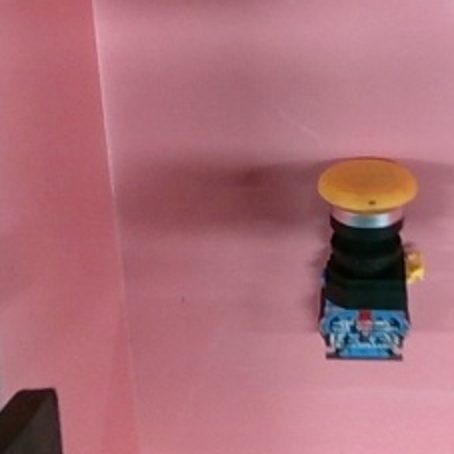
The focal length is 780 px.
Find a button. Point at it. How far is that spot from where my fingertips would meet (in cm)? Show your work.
Where the fingertips would meet: pixel (290, 400), depth ≈ 16.4 cm
Button: pixel (367, 257), depth ≈ 30.7 cm
Ahead = object depth - fingertip depth = 30.7 - 16.4 = 14.3 cm
Right of the fingertips ≈ 2.1 cm
Down from the fingertips ≈ -0.5 cm
Straight-line distance = √(ahead² + right² + down²) = √(14.3² + 2.1² + (-0.5)²) = 14.5 cm
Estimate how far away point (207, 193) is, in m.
0.332
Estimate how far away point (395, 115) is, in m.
0.321
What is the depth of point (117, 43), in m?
0.313
